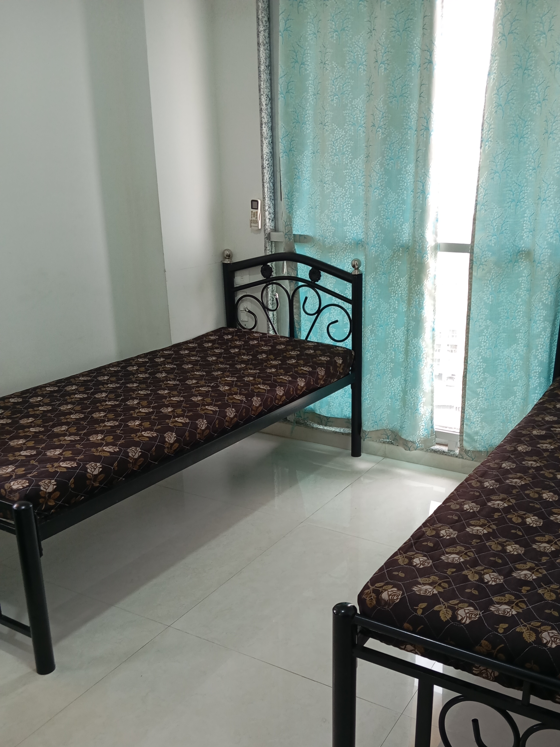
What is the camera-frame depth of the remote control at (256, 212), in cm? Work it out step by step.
Edge pixels: (255, 199), (255, 230)
Actual span across the line of sight ≈ 15.1 cm
Span in pixels = 230 − 199 = 31 px
Focal length ≈ 720 px
Distance from the camera = focal length × actual span / span in pixels = 720 × 15.1 / 31 = 350.7 cm
